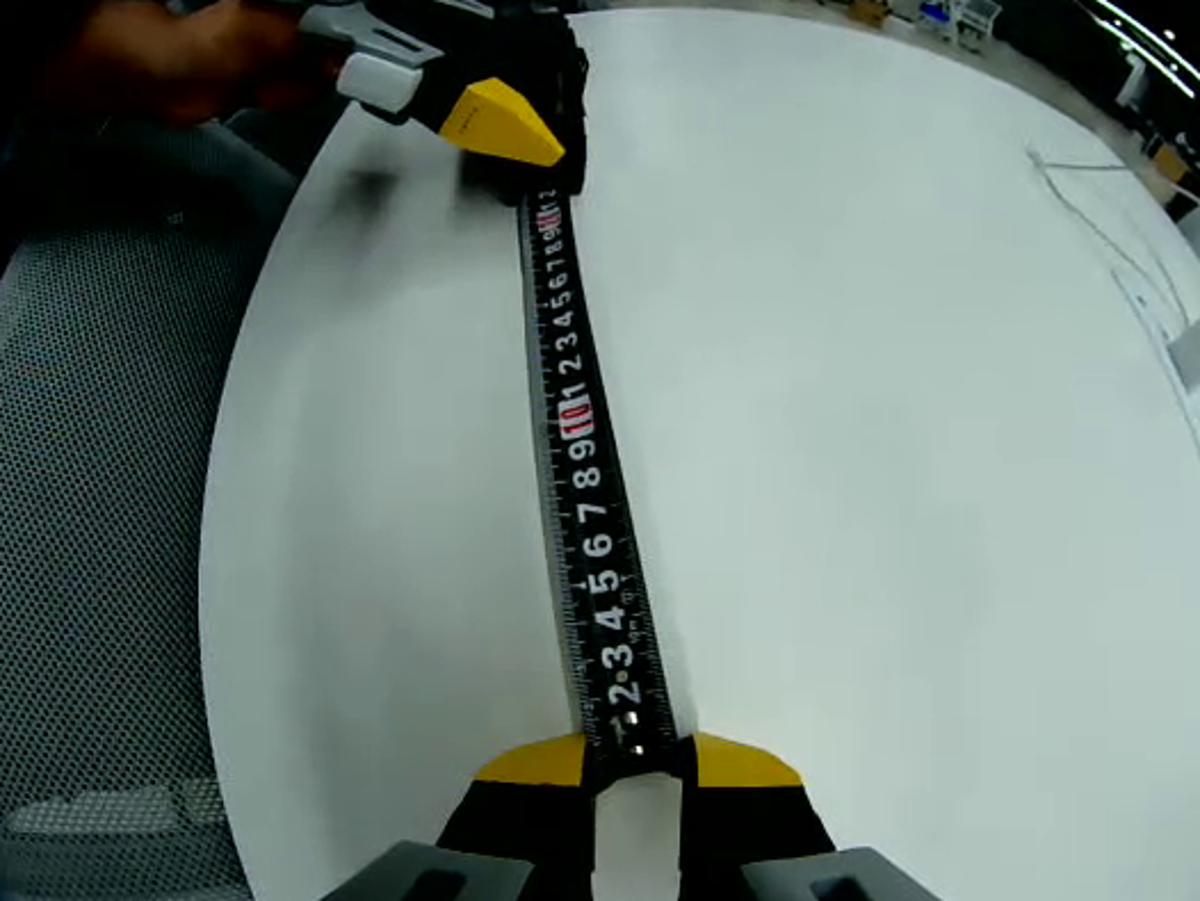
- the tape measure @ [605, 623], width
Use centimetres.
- 2.3 centimeters
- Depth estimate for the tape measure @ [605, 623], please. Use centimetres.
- 11.5 centimeters
